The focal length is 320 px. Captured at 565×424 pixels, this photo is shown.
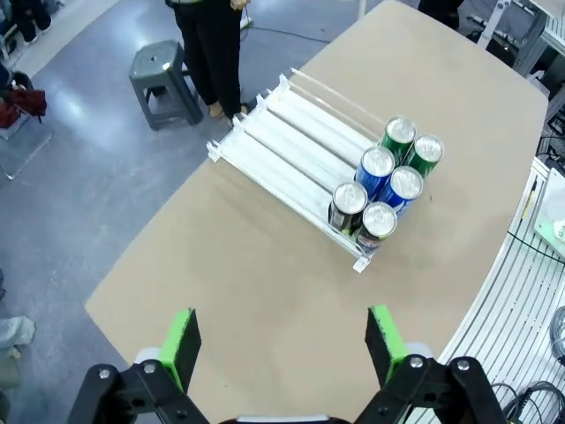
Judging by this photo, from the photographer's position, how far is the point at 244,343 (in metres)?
0.52

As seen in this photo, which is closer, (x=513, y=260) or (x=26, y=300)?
(x=513, y=260)

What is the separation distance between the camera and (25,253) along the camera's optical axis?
5.010ft

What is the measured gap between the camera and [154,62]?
4.615ft

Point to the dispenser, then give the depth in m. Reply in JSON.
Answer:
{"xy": [291, 155], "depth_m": 0.629}

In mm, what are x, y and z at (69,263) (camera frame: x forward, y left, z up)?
(1497, 1213, -279)

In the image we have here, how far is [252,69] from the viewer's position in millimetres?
1879

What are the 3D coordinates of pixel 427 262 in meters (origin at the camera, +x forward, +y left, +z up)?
(0.550, -0.270, -0.091)

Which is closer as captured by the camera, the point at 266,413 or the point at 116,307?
the point at 266,413

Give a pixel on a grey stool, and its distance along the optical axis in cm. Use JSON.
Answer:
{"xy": [163, 79], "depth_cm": 141.9}

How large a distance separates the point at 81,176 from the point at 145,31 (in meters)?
1.32

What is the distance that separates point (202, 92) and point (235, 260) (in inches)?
48.46

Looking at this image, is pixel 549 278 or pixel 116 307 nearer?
pixel 116 307

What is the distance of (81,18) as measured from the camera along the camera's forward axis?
2.33m

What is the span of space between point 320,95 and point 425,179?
0.29 meters

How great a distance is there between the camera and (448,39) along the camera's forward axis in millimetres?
740

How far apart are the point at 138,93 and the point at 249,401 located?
1.56m

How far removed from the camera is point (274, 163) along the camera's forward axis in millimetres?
624

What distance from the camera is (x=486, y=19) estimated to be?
2069 mm
